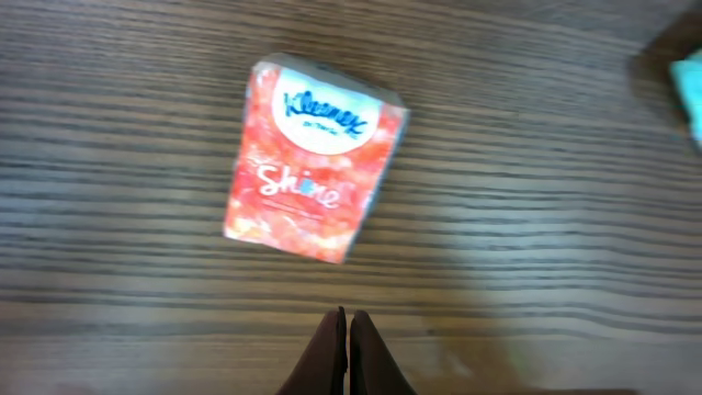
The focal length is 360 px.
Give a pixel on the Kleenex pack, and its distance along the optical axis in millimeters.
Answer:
(314,165), 132 millimeters

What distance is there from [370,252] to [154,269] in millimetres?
113

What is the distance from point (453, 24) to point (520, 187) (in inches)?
3.36

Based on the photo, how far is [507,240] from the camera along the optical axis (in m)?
0.191

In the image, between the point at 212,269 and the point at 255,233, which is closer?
the point at 255,233

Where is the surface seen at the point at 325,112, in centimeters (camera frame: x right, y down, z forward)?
(-0.8, -2.9, 12.2)

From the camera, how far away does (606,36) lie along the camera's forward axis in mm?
141

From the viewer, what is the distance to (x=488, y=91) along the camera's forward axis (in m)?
0.149

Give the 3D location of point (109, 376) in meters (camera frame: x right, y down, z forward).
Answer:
(-0.151, 0.114, 0.224)

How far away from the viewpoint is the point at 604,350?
0.817 ft

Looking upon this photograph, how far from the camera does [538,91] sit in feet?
0.494

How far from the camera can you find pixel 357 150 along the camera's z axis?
0.131m

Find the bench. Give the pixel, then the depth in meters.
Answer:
(547, 273), 0.206 meters

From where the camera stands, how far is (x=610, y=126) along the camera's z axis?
16.2 cm

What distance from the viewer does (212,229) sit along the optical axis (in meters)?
0.173

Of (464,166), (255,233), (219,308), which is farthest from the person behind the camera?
(219,308)

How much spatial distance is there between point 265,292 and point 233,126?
0.096 m

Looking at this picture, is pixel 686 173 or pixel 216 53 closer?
pixel 216 53

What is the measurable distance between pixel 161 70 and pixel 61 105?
43 mm
